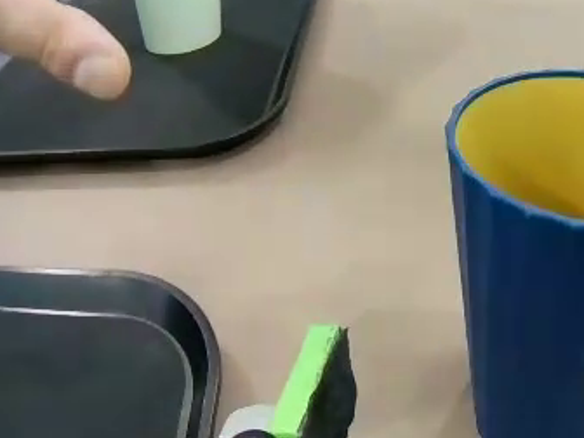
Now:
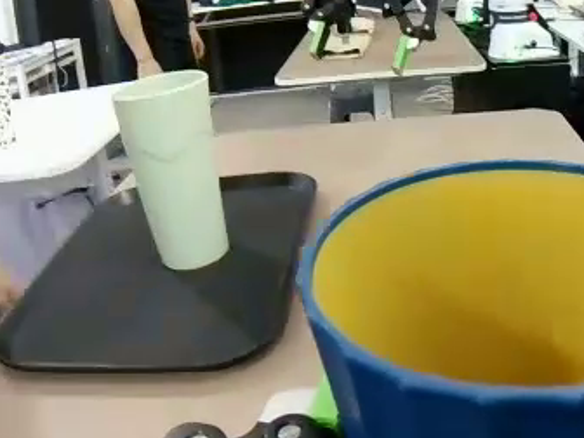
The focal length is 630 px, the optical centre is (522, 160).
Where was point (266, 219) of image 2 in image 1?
[266, 9]
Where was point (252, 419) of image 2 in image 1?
[240, 212]
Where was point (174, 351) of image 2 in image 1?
[153, 137]
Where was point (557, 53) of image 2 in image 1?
out of view
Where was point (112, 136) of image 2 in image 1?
out of view
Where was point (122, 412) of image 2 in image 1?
[86, 205]
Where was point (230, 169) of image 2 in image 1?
out of view
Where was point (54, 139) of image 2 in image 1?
out of view
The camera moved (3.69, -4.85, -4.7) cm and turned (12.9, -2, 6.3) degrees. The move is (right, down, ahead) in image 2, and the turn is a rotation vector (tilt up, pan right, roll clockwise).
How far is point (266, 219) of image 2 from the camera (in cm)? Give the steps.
Match in image 1: (266, 9)
Lens distortion: too large to triangulate
Estimated depth ≈ 58.2 cm
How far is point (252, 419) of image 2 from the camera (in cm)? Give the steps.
Match in image 1: (240, 212)
Lens distortion: too large to triangulate
Estimated depth ≈ 33.2 cm
